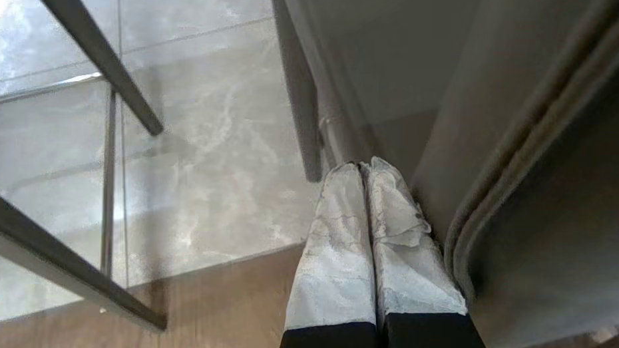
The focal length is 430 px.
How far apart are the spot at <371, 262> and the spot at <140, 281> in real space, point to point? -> 77.5 cm.
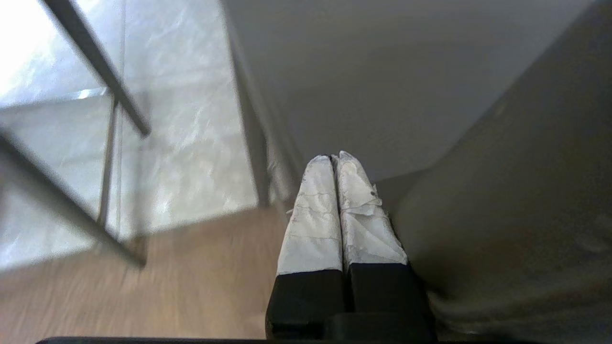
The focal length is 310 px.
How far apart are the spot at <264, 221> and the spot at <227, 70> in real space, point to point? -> 61.8 cm.
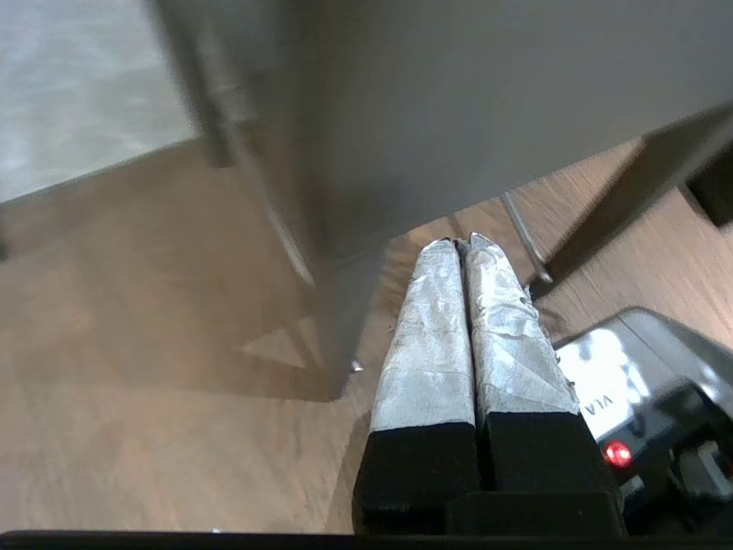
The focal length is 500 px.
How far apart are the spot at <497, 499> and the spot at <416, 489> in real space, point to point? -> 1.3 cm.
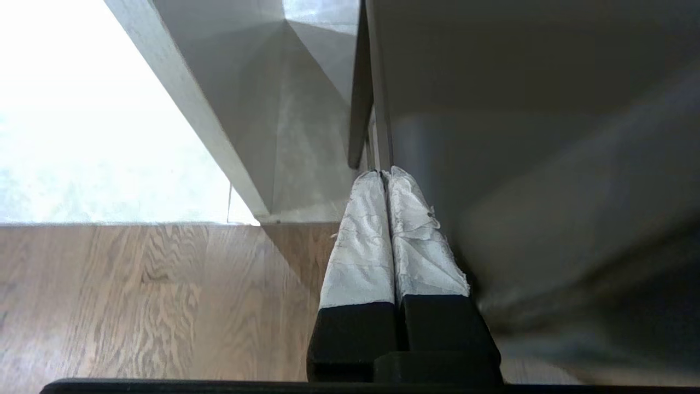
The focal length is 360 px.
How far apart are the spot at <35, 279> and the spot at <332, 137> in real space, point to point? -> 74.4 cm.
